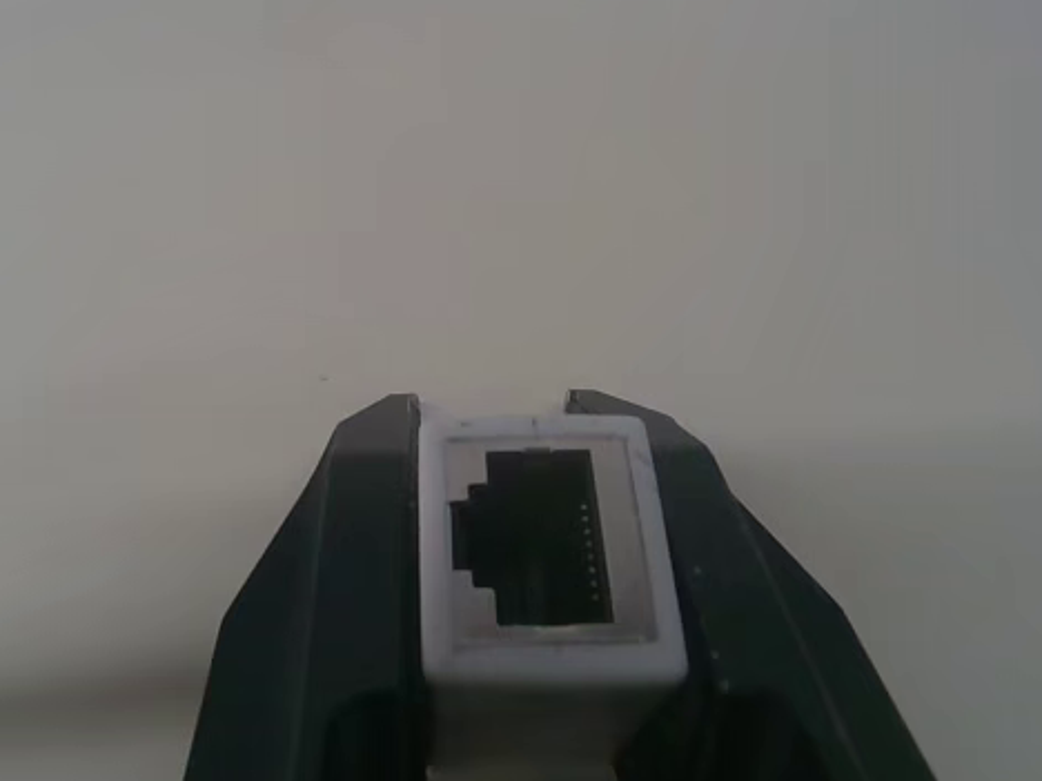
true width of the small white plastic coupler (cm) ... 1.9
the small white plastic coupler span (cm) ... 2.9
camera range to the small white plastic coupler (cm) ... 7.0
